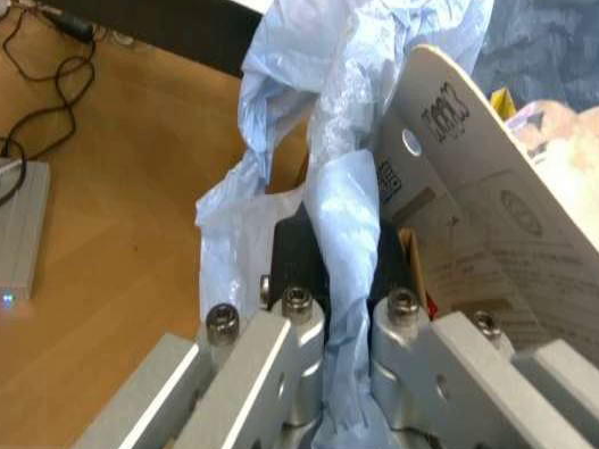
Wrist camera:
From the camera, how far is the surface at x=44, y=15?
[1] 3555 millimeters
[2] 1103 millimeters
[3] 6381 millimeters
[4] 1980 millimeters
2
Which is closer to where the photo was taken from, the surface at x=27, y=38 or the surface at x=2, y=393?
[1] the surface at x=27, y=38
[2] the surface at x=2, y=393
2
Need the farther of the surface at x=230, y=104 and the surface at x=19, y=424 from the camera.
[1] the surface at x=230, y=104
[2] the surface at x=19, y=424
1
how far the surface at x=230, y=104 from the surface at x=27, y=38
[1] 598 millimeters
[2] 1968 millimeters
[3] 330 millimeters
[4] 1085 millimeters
1
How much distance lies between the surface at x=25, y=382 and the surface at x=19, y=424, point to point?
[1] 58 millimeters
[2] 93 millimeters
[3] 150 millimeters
1
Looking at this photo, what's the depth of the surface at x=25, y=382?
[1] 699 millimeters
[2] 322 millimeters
1
